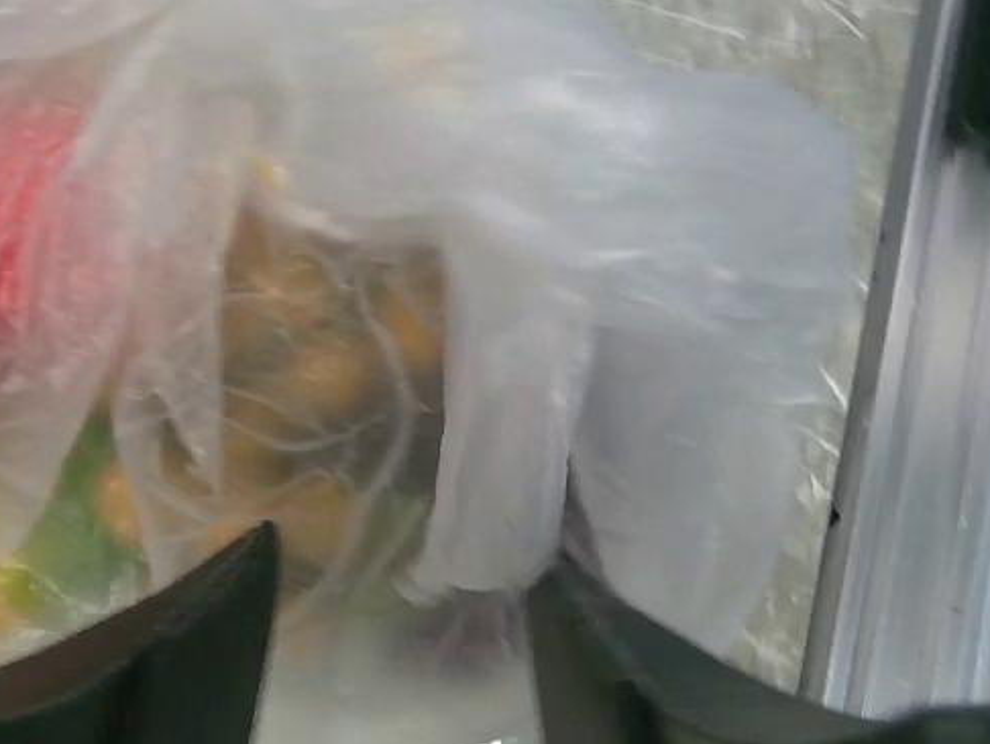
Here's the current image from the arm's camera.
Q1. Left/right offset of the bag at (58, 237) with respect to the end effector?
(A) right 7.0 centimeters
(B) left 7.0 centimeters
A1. (B)

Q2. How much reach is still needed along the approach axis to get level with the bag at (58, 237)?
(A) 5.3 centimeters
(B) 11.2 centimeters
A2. (A)

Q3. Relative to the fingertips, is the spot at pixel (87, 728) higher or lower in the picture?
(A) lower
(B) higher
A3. (A)

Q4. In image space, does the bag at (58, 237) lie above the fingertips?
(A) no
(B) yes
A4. (B)

